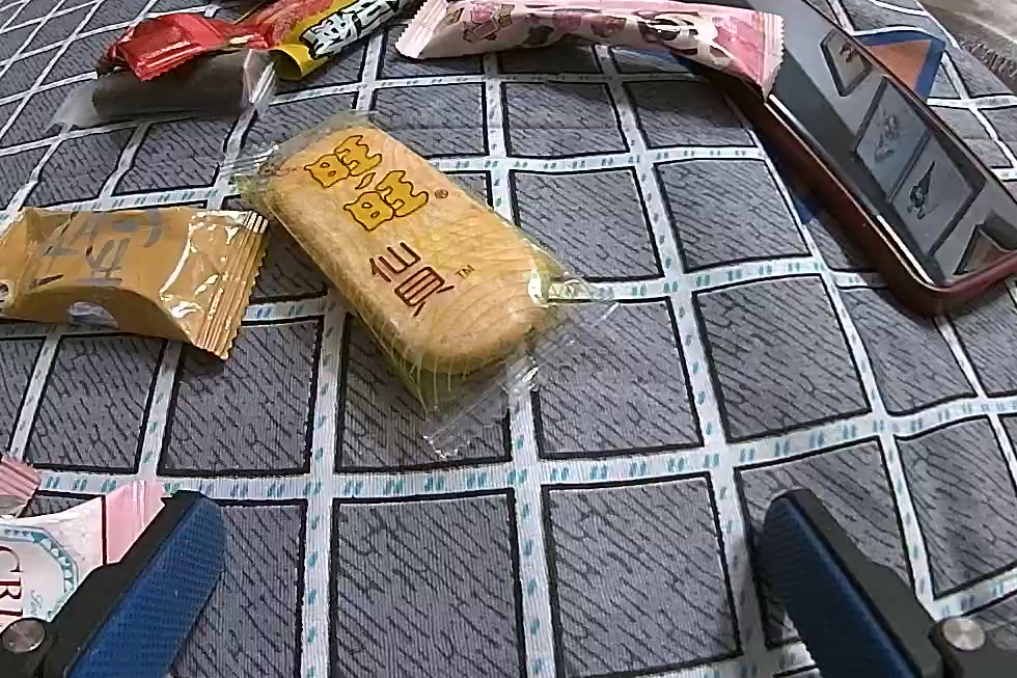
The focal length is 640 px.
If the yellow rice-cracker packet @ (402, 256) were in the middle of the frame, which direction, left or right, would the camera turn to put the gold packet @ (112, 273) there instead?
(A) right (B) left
(B)
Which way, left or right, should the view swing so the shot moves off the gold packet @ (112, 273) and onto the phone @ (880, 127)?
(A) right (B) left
(A)
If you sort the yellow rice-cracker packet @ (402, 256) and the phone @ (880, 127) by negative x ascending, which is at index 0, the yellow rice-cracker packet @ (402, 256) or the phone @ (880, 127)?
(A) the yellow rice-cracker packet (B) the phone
(B)
